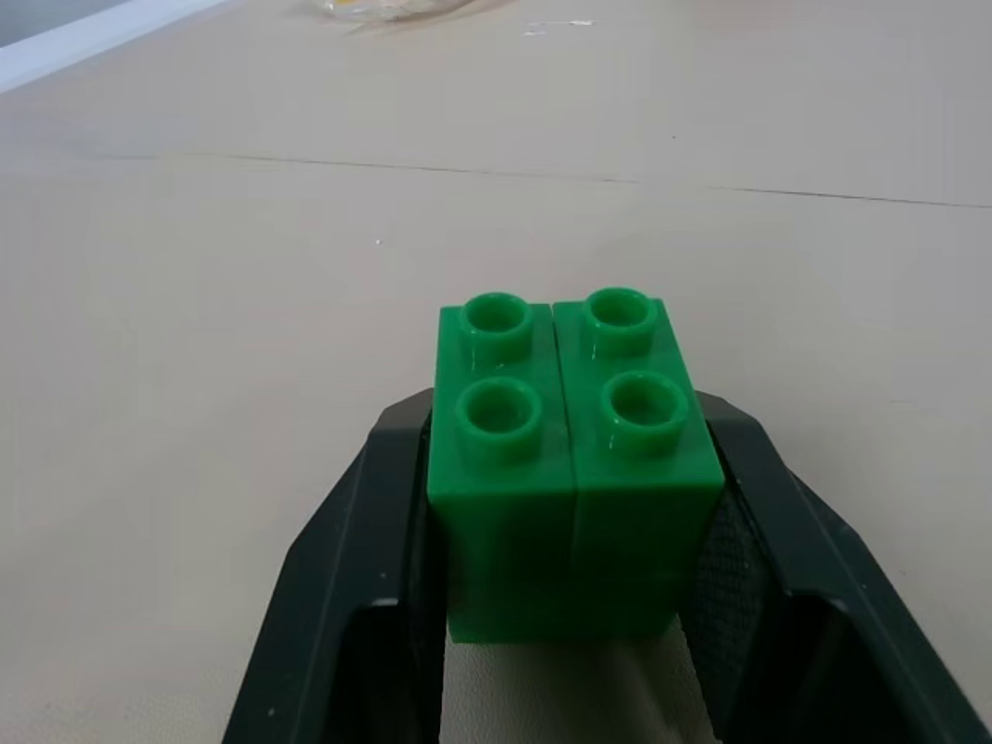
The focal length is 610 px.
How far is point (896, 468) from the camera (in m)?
0.102
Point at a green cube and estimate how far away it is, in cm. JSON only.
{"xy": [648, 476], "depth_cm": 6.4}
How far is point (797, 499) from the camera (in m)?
0.063
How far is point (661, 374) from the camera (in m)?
0.075
